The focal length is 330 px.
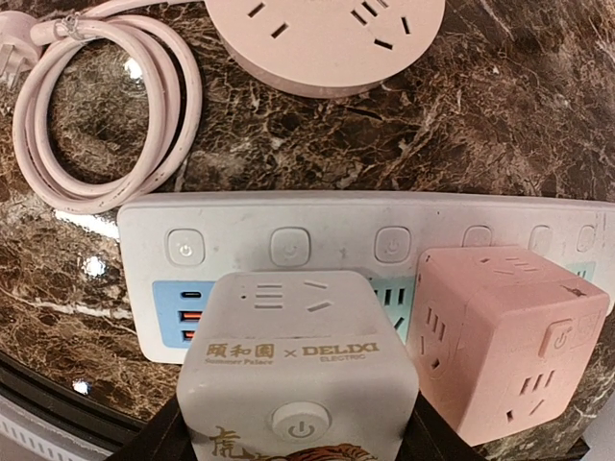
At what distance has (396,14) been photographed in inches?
4.22

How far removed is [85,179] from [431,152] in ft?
0.580

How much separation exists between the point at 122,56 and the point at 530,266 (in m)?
0.204

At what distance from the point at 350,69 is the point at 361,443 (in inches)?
4.78

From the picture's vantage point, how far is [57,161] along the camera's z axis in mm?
134

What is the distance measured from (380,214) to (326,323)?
0.061 meters

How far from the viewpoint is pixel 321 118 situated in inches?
5.70

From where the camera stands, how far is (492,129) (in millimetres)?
150

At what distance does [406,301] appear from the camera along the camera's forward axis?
0.454ft

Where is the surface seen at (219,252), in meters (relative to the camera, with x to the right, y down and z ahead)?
(-0.031, 0.008, 0.127)

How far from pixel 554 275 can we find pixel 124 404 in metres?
0.252

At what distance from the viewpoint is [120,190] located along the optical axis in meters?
0.130

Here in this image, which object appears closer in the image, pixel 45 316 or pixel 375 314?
pixel 375 314

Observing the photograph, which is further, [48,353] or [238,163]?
[48,353]

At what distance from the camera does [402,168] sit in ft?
0.503

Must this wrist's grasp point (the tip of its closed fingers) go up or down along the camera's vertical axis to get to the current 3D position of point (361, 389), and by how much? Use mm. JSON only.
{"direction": "up", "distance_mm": 18}

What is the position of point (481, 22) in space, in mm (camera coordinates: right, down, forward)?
(99, -113, 134)

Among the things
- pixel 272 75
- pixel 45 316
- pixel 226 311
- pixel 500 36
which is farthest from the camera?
pixel 45 316

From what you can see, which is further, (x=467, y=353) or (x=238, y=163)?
(x=238, y=163)

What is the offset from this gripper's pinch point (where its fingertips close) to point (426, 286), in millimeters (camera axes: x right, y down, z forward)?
(51, -30, 31)

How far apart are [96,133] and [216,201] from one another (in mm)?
80

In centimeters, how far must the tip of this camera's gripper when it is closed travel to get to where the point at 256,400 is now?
3.7

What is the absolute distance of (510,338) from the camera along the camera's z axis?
78mm

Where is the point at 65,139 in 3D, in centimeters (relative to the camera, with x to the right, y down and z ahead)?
(-12.1, -4.8, 13.7)

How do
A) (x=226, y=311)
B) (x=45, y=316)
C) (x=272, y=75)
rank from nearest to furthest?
(x=226, y=311)
(x=272, y=75)
(x=45, y=316)

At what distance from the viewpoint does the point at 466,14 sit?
0.133 m

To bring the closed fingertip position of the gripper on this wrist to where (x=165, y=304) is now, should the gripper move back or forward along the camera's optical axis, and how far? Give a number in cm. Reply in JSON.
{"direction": "forward", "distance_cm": 3.8}
